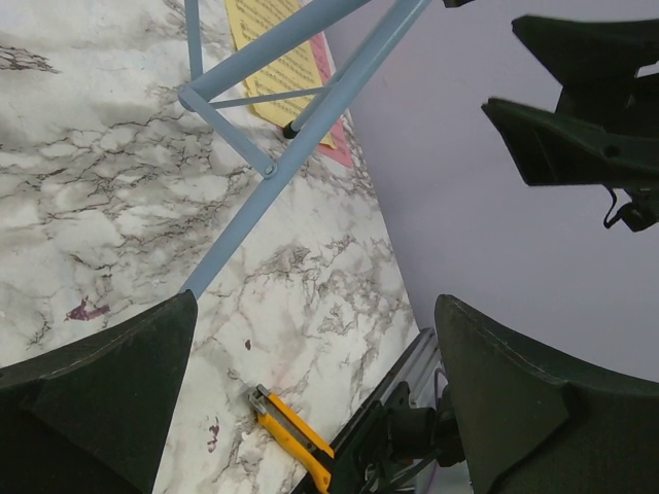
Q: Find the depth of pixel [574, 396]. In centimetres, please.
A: about 6.5 cm
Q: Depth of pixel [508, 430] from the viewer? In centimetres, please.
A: about 8.8 cm
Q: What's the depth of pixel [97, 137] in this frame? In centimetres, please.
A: about 29.2 cm
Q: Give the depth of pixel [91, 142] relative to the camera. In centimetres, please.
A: about 28.6 cm
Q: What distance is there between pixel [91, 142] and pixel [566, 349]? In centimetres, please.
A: about 76.8 cm
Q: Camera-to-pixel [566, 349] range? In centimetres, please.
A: about 71.1 cm
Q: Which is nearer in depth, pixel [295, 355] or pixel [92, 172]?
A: pixel [92, 172]
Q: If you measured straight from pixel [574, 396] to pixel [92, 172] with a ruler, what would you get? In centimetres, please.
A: about 31.0 cm
